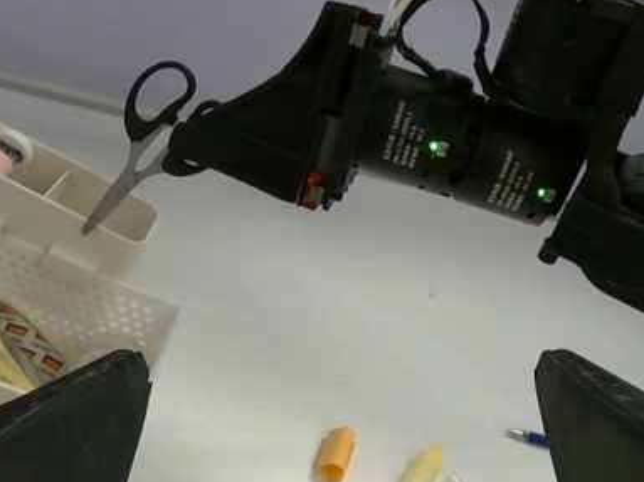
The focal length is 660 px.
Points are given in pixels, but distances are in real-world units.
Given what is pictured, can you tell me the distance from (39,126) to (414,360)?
42.3 centimetres

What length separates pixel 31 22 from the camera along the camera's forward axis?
684 mm

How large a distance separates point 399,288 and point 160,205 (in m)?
0.254

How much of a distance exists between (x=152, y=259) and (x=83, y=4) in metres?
0.280

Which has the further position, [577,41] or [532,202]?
[532,202]

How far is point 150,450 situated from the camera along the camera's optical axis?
45.4cm

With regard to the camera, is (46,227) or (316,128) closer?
(316,128)

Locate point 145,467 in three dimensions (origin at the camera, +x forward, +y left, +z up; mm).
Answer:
(443, 119, -154)

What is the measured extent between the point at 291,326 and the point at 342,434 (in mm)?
121

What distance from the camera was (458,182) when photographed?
12.79 inches

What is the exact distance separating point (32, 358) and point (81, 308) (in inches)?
2.02

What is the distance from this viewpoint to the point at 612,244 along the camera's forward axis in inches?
11.37

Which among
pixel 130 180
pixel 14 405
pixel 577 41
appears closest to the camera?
pixel 14 405

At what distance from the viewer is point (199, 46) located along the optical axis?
72.7 centimetres

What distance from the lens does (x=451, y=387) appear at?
613 millimetres

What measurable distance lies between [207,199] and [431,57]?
0.315 metres

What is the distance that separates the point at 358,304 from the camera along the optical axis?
647 millimetres

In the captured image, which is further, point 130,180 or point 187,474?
point 187,474

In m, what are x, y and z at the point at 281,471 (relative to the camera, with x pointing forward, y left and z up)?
(0.480, 0.030, -0.171)

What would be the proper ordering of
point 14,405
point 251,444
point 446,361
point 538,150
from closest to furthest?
1. point 14,405
2. point 538,150
3. point 251,444
4. point 446,361

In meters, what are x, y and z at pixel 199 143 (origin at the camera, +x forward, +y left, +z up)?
(0.360, 0.065, 0.051)

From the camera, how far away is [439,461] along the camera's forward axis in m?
0.534

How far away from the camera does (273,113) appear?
0.339m
